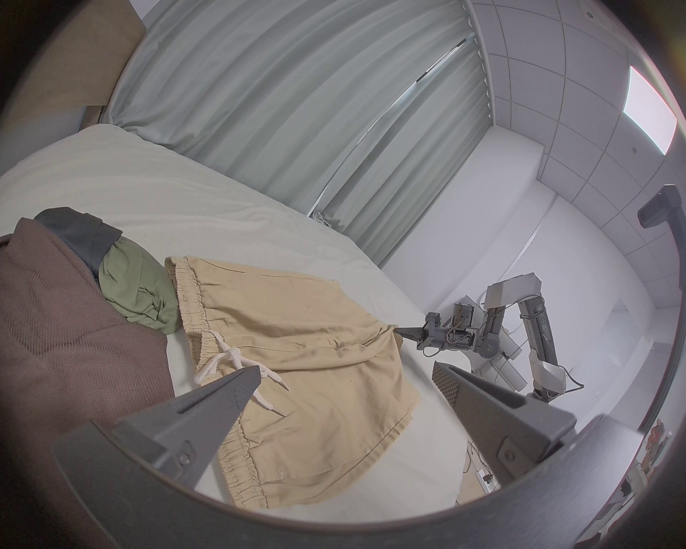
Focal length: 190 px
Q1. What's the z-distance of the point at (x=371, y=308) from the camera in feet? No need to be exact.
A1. 2 ft

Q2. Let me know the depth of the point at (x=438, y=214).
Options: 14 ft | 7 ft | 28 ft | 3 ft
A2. 7 ft

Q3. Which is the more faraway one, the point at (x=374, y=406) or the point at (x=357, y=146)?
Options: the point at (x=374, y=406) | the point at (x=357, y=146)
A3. the point at (x=357, y=146)

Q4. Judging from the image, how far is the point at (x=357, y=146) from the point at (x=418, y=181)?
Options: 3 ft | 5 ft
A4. 3 ft

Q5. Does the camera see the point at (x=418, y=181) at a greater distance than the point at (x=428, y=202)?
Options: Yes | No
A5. No

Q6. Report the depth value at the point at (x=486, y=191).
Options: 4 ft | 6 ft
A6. 6 ft

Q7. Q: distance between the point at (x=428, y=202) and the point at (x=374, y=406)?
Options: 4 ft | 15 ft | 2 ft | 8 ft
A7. 8 ft

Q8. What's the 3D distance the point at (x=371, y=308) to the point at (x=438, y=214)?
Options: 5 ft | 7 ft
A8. 7 ft

